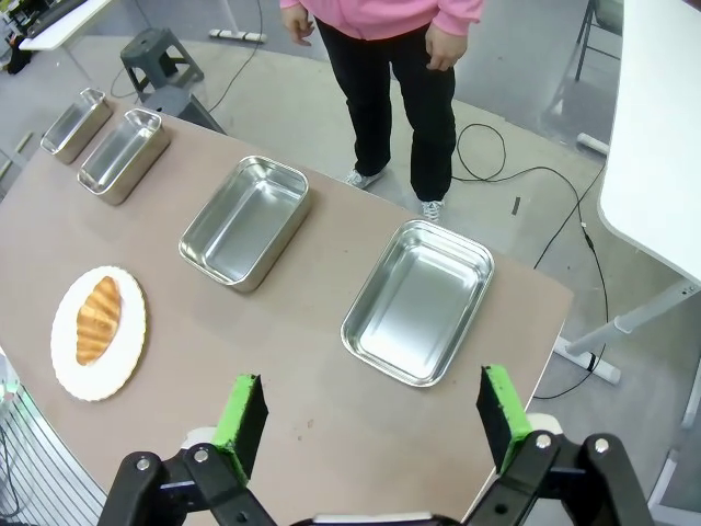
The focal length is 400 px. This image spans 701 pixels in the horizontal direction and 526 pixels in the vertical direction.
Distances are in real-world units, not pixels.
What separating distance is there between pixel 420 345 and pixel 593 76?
7.121 ft

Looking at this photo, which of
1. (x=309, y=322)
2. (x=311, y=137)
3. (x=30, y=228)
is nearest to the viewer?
(x=309, y=322)

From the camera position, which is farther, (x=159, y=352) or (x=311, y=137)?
(x=311, y=137)

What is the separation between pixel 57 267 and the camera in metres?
0.61

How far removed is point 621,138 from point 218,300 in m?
0.72

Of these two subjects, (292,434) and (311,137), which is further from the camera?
(311,137)

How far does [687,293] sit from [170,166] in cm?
102.6

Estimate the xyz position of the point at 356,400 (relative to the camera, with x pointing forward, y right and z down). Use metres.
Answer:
(0.463, 0.006, 0.158)

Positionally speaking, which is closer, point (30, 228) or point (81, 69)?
point (30, 228)

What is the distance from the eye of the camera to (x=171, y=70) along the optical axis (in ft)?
6.78

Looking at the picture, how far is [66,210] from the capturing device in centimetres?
66.2

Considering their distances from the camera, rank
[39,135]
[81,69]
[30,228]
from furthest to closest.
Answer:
[39,135], [81,69], [30,228]

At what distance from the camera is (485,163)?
161.3cm

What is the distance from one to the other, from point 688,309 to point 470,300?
1.47 metres

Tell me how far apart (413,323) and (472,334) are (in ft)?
0.25

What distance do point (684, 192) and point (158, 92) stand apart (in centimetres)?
183.3

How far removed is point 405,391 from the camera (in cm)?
46.0

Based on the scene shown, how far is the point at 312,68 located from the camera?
201.7 centimetres

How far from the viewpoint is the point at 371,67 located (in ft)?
3.29

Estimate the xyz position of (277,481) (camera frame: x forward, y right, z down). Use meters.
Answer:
(0.435, -0.091, 0.260)

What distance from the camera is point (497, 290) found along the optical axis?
0.49 metres

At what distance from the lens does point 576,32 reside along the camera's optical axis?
1909 millimetres

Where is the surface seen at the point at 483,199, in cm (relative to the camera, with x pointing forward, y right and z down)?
(155.1, 54.5, -29.2)
